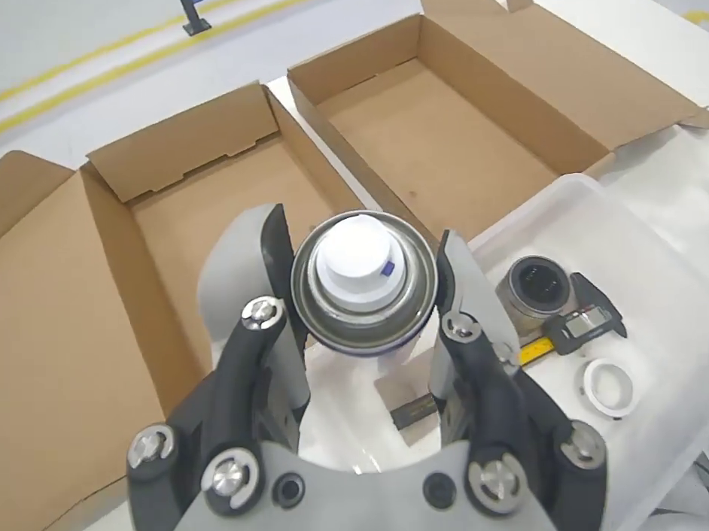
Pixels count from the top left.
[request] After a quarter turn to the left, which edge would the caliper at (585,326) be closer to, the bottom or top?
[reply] top
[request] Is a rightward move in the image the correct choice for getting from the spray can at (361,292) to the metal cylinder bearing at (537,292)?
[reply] yes
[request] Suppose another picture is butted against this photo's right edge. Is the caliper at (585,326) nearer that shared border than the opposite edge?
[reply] yes
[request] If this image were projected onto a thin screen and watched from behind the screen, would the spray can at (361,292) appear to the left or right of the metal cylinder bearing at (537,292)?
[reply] right
